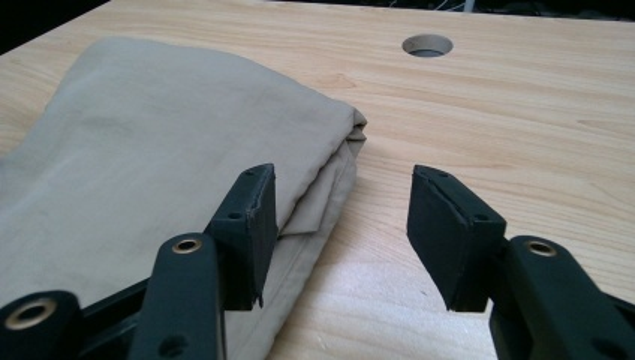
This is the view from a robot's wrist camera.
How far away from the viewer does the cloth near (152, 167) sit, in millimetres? 186 millimetres
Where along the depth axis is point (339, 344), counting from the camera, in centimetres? 15.5 centimetres
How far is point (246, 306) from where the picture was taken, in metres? 0.077 metres
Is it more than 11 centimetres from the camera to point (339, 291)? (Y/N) Y
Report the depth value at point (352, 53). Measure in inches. 13.4 inches
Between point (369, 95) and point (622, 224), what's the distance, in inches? 7.5 inches
